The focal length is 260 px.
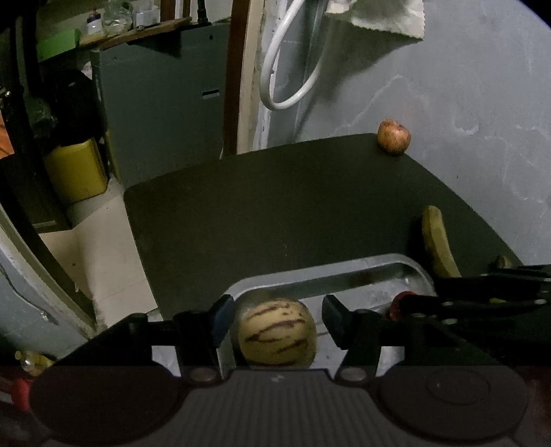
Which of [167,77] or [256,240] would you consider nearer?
[256,240]

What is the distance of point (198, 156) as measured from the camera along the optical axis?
1.027 m

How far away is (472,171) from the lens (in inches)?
13.38

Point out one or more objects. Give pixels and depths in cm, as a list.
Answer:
- striped melon [277,332]: 12.4 cm

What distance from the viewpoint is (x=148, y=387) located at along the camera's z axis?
5.0cm

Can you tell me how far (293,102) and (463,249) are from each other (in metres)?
0.450

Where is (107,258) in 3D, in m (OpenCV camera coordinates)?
(-0.813, 0.099, 1.005)

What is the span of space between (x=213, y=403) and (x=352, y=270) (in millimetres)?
188

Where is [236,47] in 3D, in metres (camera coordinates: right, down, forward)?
(-0.111, -0.484, 0.512)

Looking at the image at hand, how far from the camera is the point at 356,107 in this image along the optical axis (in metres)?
0.497

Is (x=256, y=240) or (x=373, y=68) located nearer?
(x=256, y=240)

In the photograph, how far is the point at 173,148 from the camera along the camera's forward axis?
924mm

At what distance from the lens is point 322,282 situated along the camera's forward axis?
211 mm

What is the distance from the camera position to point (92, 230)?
109.1 cm

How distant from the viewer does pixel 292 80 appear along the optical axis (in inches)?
22.04

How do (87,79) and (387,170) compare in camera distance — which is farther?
(87,79)

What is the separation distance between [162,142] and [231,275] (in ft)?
2.869

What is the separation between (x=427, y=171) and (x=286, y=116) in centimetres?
40.9
